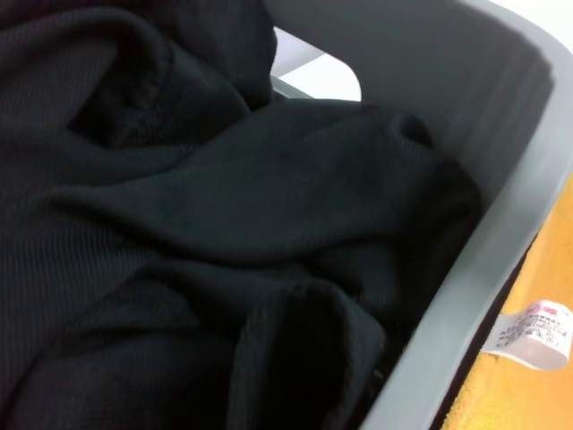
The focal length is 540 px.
[INFO] more distant of the surface at (116, 39) / the box wall at (501, 225): surface at (116, 39)
[INFO] nearer the camera, the surface at (346, 270) or the surface at (414, 126): surface at (346, 270)
[INFO] lens-to-surface at (35, 141) distance (millimetres): 143
[INFO] closer: the surface at (154, 29) or the surface at (295, 307): surface at (295, 307)
[INFO] camera depth of the surface at (198, 21) (millimetres): 181
[INFO] measured distance the box wall at (501, 225) to the surface at (198, 21) (millimetres): 120
[INFO] distance between the surface at (295, 307) and the surface at (414, 126) (millimetres): 86
